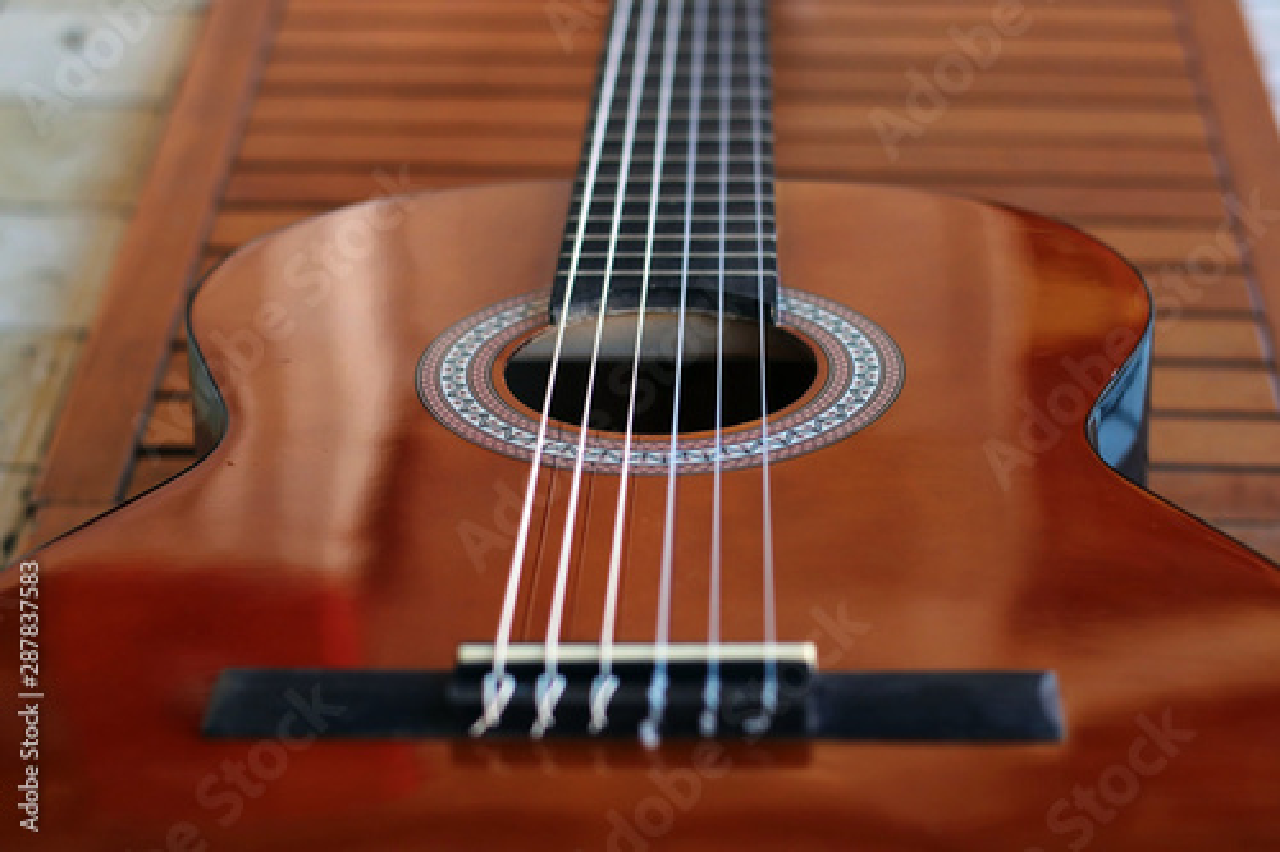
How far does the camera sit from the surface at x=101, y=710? 19.2 inches
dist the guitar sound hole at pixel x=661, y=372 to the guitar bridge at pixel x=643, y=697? 6.8 inches
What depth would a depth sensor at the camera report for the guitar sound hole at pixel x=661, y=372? 24.9 inches
